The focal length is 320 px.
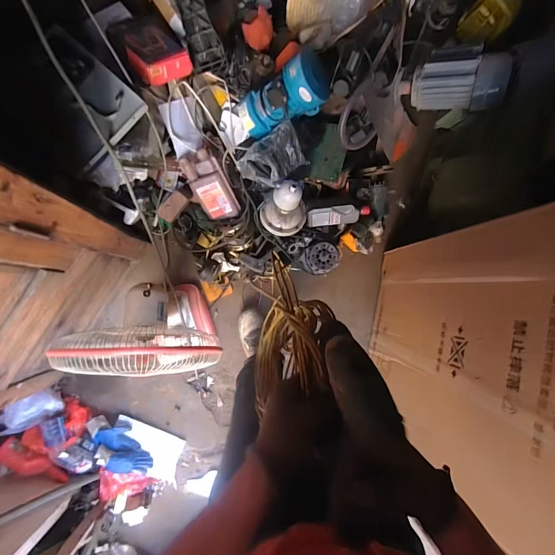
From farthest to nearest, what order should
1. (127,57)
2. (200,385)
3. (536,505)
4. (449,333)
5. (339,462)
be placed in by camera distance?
1. (200,385)
2. (127,57)
3. (449,333)
4. (536,505)
5. (339,462)

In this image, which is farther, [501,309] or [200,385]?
[200,385]

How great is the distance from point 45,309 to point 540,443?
1.118 meters

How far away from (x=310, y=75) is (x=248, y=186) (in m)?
0.391

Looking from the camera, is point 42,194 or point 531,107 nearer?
point 42,194

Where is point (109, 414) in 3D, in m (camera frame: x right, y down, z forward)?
(-0.670, 0.548, 1.270)

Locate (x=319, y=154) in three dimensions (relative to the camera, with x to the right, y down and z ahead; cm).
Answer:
(15.3, -44.6, 115.5)

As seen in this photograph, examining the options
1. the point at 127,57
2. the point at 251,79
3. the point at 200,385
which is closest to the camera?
the point at 127,57

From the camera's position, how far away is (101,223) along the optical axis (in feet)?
2.751

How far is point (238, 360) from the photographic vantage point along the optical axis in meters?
1.309

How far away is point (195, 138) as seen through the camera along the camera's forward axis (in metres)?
1.078

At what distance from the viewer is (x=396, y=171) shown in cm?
137.9

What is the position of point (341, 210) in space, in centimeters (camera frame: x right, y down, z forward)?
(23.6, -24.6, 117.2)

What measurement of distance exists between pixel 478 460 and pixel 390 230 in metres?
0.960

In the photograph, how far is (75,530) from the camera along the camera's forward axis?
3.563 feet

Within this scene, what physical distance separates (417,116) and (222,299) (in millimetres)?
1118

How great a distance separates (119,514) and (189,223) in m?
1.232

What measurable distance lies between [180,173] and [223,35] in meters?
0.514

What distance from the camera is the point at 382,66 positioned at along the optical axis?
1177 mm

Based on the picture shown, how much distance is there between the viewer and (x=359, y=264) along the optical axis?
132.6cm

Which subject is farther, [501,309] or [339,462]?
[501,309]

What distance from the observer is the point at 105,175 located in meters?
0.923

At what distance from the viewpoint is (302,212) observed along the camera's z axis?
1210 mm
